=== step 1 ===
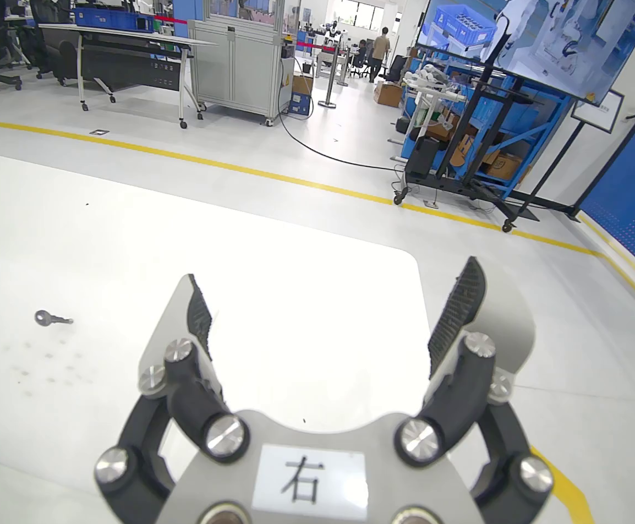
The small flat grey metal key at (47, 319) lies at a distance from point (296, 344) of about 28 cm.
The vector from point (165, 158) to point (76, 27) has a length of 144 cm.
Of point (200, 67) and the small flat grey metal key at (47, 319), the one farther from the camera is point (200, 67).
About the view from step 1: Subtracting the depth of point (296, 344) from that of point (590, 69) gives 120 cm.
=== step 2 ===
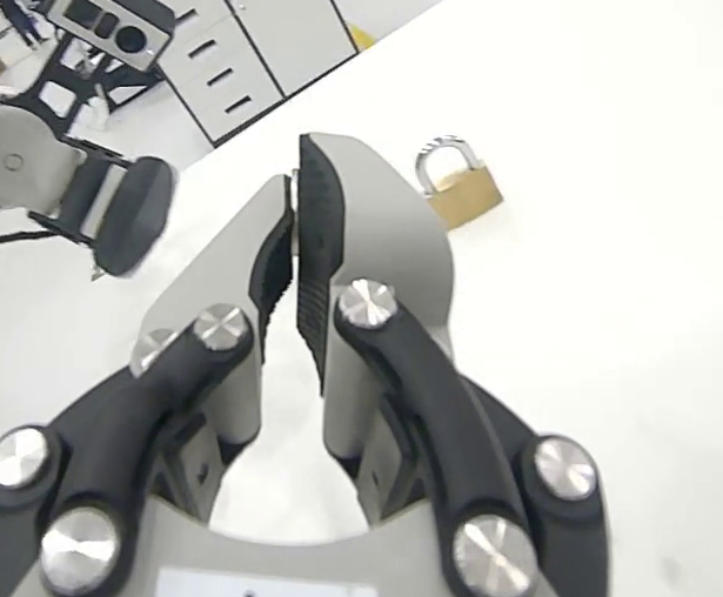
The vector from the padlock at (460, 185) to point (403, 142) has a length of 12 cm.
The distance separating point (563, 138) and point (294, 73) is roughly 191 cm.
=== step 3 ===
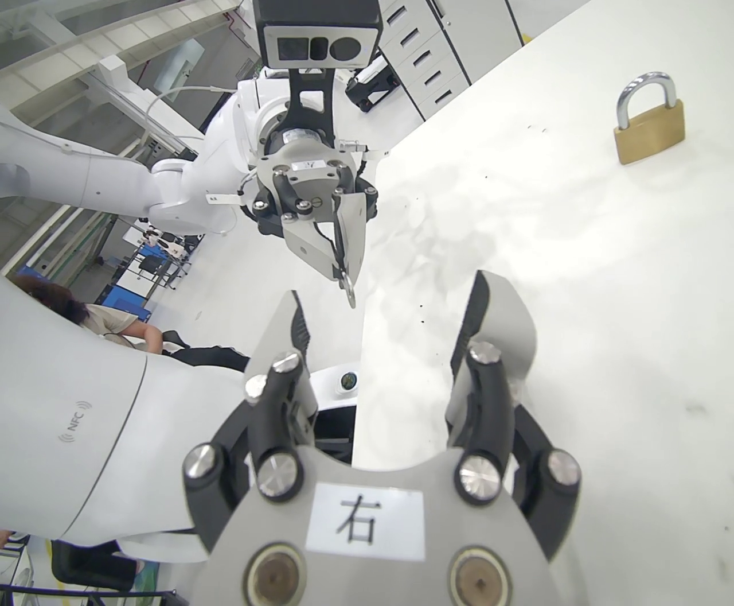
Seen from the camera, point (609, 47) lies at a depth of 28 cm.
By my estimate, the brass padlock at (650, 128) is 18 cm from the camera.
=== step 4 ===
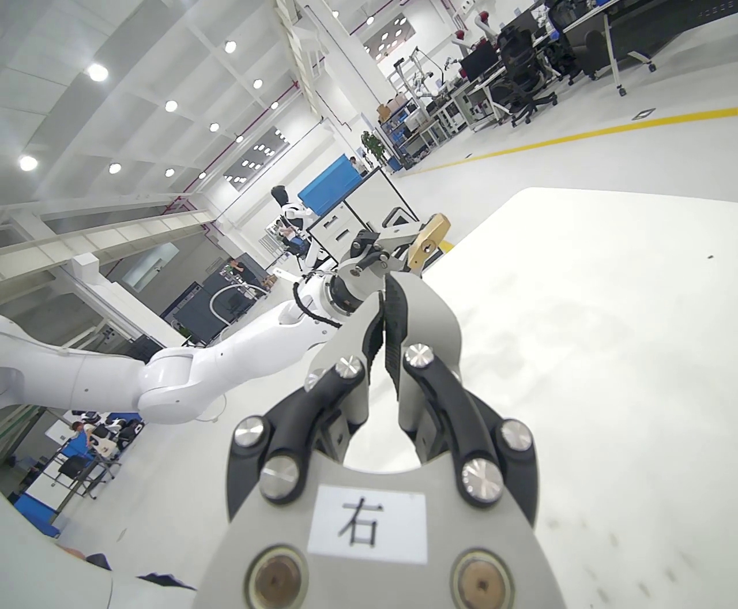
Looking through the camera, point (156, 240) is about 517 cm away.
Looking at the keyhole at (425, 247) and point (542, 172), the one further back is point (542, 172).
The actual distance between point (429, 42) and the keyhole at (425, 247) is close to 729 cm.
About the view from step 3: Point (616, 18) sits 29 cm from the camera.
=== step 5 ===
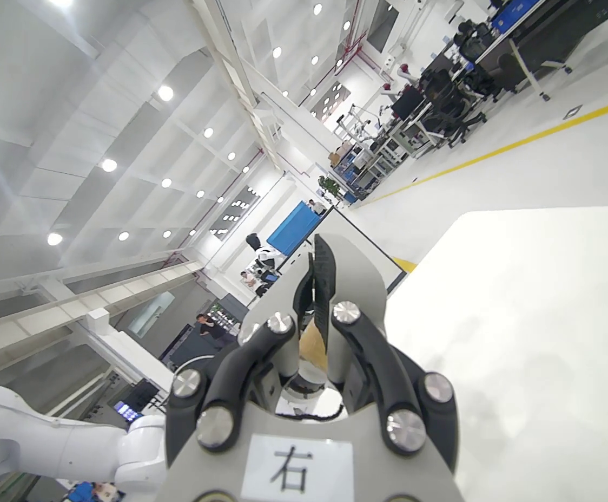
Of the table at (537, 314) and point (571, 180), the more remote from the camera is point (571, 180).
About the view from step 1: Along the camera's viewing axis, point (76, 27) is 193 cm out.
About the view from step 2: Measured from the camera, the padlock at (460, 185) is 36 cm away.
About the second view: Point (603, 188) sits 34 cm from the camera.
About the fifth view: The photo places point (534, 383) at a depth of 24 cm.
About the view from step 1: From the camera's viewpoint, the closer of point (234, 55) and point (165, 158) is point (165, 158).
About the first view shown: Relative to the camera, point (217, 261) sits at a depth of 39 cm.
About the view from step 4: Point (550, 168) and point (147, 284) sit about 693 cm from each other.
